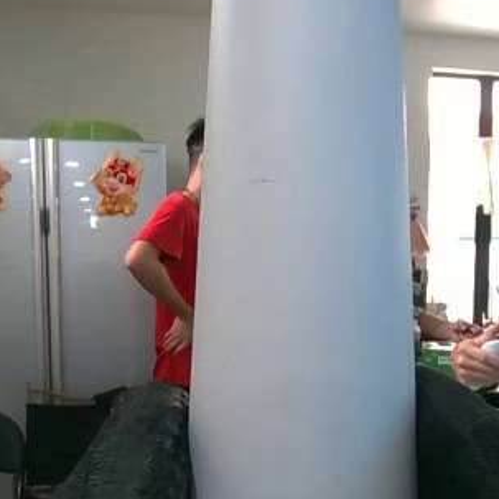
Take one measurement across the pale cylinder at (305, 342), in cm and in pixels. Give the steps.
Actual size ≈ 2.8 cm
Edge pixels: (195, 342), (412, 342)
Size in pixels = 412 - 195 = 217 px
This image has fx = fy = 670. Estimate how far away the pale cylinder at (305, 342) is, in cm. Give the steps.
Distance = focal length * actual size / size in pixels = 670 * 2.8 / 217 = 8.6 cm
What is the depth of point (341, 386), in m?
0.080
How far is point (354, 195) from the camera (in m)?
0.084
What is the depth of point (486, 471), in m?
0.070
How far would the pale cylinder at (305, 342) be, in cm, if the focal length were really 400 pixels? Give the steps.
Distance = focal length * actual size / size in pixels = 400 * 2.8 / 217 = 5.2 cm
